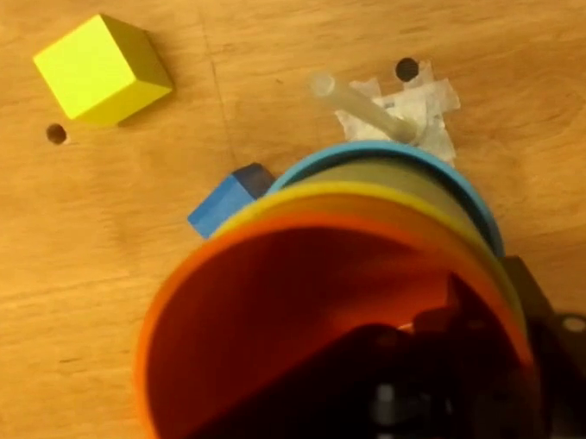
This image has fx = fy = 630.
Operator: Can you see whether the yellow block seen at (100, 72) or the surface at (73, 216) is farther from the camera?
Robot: surface at (73, 216)
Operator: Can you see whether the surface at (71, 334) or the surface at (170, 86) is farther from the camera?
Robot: surface at (71, 334)
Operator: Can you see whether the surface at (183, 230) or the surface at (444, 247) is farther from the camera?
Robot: surface at (183, 230)
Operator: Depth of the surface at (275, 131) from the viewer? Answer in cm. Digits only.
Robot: 27.1
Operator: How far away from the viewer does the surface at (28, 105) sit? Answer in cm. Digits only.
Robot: 30.1
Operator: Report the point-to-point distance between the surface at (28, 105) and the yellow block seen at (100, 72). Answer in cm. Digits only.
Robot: 6.4
